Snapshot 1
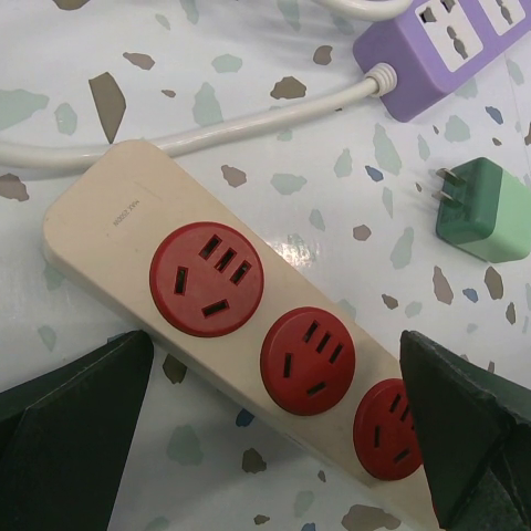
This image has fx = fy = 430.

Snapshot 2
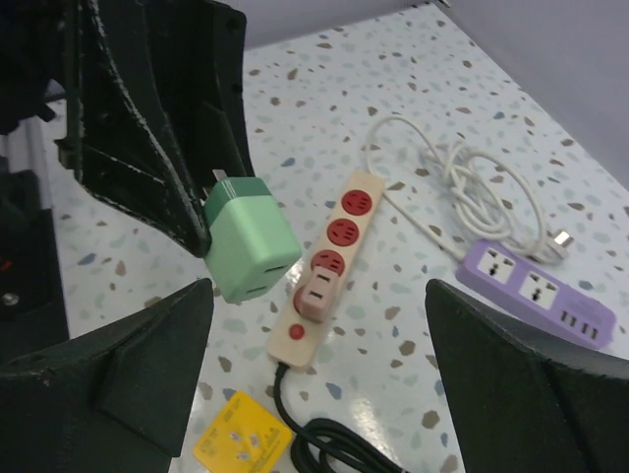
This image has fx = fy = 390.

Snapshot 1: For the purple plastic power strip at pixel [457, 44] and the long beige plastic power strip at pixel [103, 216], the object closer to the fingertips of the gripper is the long beige plastic power strip.
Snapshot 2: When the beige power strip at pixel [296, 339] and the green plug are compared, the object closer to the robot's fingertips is the green plug.
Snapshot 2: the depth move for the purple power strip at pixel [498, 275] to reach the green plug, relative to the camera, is closer
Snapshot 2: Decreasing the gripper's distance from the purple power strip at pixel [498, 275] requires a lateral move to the right.
